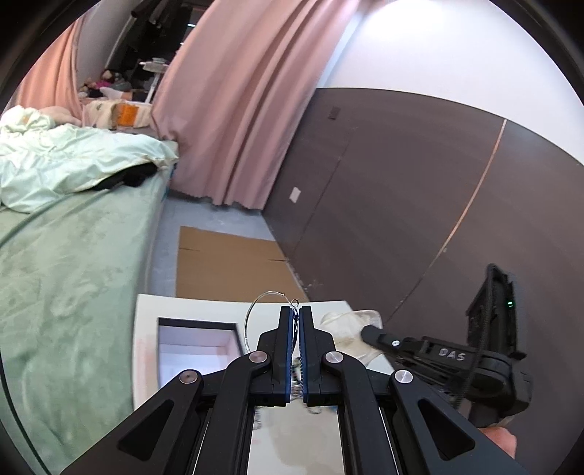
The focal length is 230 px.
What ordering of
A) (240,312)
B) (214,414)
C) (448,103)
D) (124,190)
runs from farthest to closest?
(448,103) > (124,190) > (240,312) > (214,414)

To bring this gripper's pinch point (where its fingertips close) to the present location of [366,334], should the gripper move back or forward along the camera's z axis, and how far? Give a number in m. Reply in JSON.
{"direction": "forward", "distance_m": 0.067}

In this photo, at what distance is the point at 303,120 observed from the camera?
1515 mm

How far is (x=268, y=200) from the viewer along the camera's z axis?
1.82 metres

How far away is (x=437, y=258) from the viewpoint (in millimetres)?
646

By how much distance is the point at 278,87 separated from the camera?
1.23 metres

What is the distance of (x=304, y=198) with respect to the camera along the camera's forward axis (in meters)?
1.37

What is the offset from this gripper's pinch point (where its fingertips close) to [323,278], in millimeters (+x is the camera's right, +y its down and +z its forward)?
(150, 87, 1001)

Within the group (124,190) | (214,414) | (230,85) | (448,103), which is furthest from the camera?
(230,85)

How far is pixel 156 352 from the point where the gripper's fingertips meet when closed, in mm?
203

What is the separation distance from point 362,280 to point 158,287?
2.886 feet

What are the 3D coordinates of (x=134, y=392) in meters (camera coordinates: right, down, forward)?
(-0.185, 0.161, 0.175)

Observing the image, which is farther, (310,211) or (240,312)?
(310,211)

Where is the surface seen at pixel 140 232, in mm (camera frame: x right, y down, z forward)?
(-352, -50, 429)

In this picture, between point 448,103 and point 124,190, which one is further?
point 448,103

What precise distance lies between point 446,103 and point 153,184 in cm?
115.0

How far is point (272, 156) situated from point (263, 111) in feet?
1.18

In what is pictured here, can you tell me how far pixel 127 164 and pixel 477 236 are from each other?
1.10m

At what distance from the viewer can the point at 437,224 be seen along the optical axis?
0.66 meters

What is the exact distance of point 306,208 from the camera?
133.9cm

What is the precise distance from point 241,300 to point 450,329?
0.86 m

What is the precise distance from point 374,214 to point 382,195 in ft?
0.29

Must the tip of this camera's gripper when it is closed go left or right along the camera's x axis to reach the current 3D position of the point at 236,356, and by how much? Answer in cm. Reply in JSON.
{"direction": "left", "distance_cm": 7.0}

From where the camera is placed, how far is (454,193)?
60.2 centimetres

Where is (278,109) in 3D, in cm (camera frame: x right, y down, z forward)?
(-10.7, -102.8, 136.0)

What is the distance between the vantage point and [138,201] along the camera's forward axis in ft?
1.69
